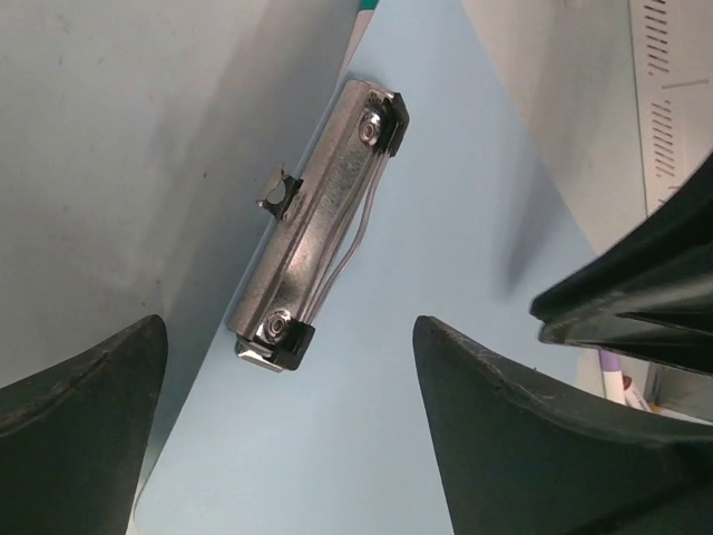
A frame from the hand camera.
How far off are the gripper fingertips from the metal clip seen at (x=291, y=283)? Answer: Around 1.4 centimetres
